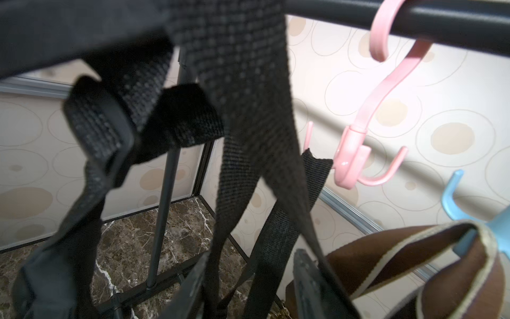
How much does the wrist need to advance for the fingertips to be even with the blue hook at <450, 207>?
40 mm
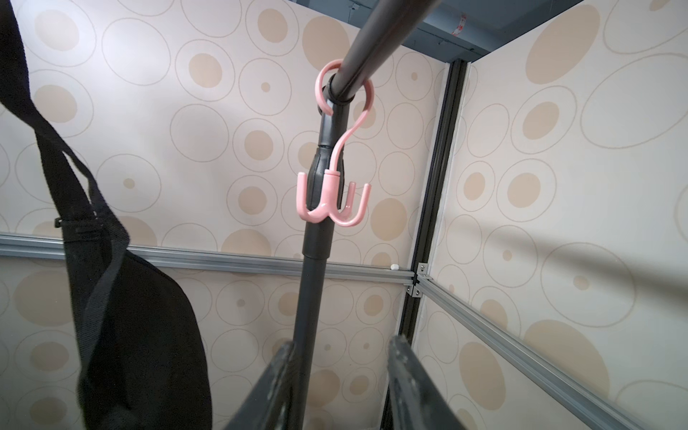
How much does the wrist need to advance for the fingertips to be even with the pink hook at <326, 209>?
106 mm
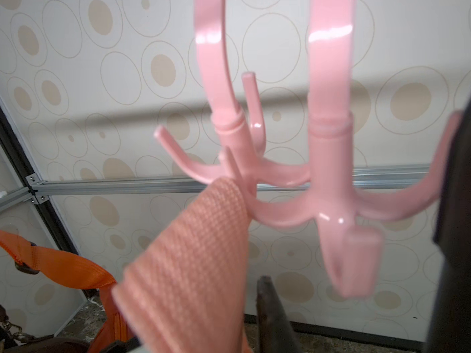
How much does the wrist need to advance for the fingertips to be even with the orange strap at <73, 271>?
147 mm
